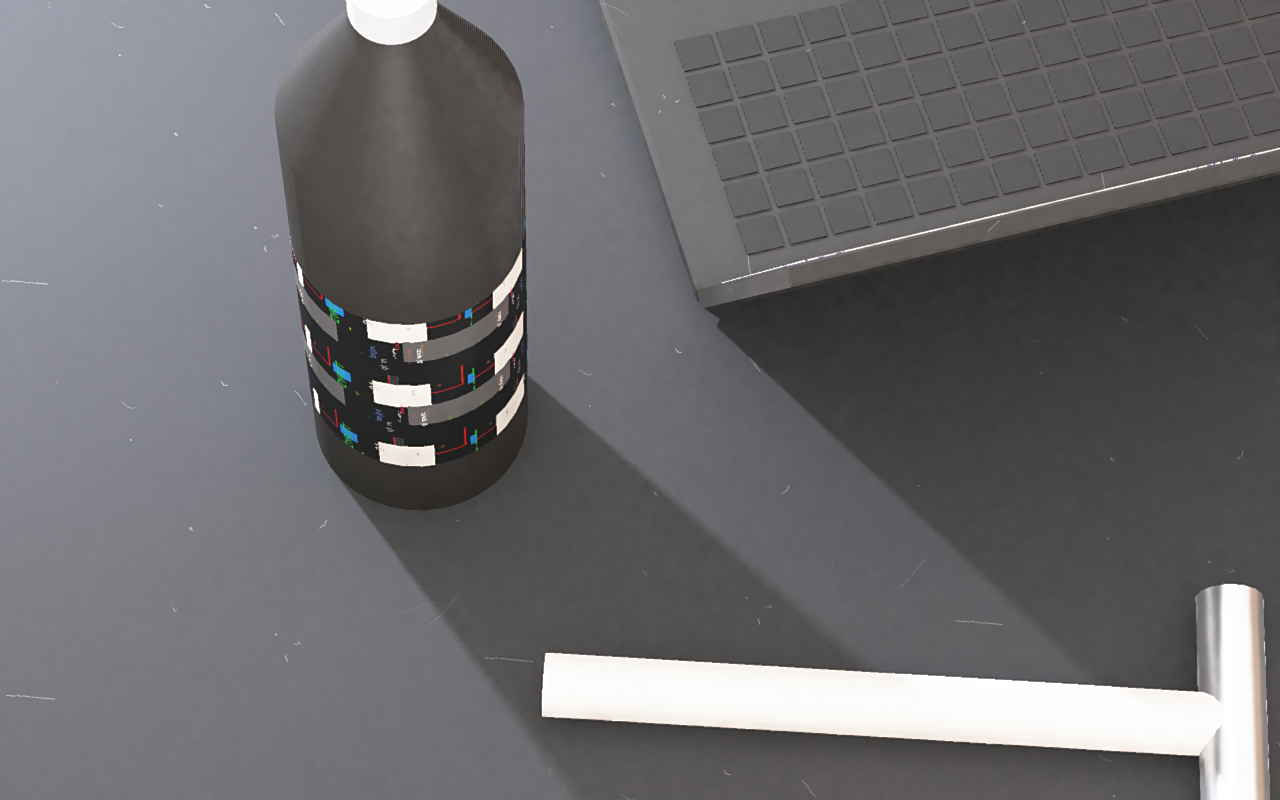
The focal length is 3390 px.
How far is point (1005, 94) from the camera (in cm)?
146.5
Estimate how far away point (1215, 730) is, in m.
1.316
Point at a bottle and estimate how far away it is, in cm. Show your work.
Location: (409, 248)
Edges: (293, 256), (525, 253)
Size in the image = √((525 − 293)² + (256 − 253)²) = 232 px
Physical size ≈ 8.5 cm
Distance from the camera = focal length × physical size ÷ size in the image = 3390 × 8.5 ÷ 232 = 124.2 cm
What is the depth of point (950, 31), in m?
1.479
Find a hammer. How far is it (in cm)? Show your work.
Location: (964, 704)
Edges: (543, 692), (1265, 692)
Size in the image = 1265 − 543 = 722 px
Physical size ≈ 28.2 cm
Distance from the camera = focal length × physical size ÷ size in the image = 3390 × 28.2 ÷ 722 = 132.4 cm
